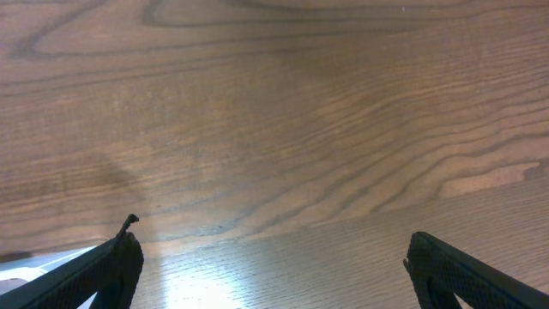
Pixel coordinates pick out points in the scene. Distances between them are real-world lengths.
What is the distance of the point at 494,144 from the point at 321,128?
20.3 centimetres

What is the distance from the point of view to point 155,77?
0.994ft

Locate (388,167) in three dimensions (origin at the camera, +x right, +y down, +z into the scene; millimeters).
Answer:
(129, 16, 309)

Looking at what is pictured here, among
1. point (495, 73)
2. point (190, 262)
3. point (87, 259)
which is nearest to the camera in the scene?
point (87, 259)

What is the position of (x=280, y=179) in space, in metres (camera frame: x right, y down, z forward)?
(0.010, 0.029, 0.303)

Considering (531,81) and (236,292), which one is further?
(531,81)

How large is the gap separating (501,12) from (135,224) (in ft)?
1.589

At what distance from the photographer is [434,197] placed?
0.310 meters

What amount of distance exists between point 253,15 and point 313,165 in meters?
0.181

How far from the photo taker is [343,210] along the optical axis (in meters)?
0.304

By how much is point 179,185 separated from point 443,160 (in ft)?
0.966

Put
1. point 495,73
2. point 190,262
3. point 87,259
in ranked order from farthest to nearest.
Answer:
point 495,73 → point 190,262 → point 87,259

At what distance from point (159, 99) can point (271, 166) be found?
14.2 cm

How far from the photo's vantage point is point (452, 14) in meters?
0.324

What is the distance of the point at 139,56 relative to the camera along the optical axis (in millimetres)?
303

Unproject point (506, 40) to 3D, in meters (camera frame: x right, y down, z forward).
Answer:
(0.277, -0.133, 0.326)

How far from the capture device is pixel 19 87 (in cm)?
29.6

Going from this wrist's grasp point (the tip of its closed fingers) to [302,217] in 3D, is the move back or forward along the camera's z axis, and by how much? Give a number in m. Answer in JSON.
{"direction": "forward", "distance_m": 0.207}

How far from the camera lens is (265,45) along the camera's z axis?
1.019ft

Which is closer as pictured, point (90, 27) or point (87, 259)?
point (87, 259)

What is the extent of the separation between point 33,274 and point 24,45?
0.243 m

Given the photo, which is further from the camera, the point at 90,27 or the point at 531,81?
the point at 531,81

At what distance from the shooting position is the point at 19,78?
11.66 inches

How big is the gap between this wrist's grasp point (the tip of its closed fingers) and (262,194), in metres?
0.207

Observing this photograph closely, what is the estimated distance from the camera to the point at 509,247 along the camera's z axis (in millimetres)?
312

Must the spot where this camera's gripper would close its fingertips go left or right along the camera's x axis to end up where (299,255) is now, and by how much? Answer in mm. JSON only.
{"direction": "right", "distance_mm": 30}

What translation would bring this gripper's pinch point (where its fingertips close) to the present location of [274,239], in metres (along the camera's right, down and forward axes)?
(0.003, 0.057, 0.205)
